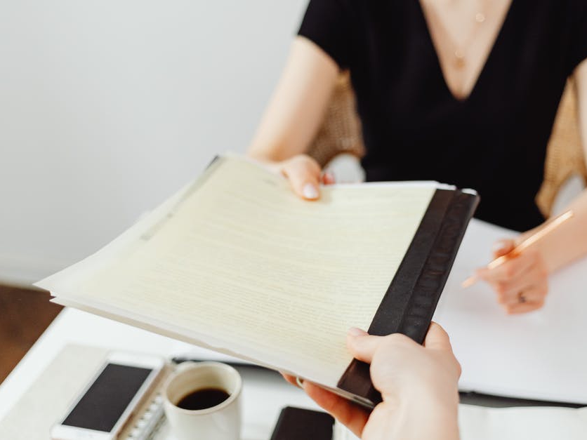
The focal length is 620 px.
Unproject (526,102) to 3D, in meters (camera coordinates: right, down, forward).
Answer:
(0.43, -0.21, 1.12)

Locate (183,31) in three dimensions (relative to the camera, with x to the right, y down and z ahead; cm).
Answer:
(-28, -49, 163)

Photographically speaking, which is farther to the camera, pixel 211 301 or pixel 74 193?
pixel 74 193

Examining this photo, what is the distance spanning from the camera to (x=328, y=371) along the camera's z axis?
1.61 feet

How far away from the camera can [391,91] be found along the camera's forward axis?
1.18 metres

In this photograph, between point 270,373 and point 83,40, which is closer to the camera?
point 270,373

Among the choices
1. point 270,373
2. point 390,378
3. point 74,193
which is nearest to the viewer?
point 390,378

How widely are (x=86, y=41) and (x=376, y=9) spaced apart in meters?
0.92

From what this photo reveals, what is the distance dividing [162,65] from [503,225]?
3.29 ft

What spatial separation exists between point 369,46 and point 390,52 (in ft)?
0.13

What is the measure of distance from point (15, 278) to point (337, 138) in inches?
54.4

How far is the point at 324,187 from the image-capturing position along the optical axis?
82 centimetres

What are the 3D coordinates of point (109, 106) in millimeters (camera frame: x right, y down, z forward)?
(-518, -321, 1811)

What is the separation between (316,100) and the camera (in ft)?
3.77

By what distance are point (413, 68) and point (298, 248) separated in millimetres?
605

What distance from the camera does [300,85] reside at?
112 centimetres

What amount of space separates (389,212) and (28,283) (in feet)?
5.84

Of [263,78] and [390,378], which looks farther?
[263,78]

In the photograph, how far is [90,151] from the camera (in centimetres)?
191

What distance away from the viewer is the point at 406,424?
1.56 feet

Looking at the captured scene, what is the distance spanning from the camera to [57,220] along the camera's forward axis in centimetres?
206

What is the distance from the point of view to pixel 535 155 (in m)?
1.17

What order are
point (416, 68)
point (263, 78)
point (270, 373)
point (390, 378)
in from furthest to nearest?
point (263, 78)
point (416, 68)
point (270, 373)
point (390, 378)
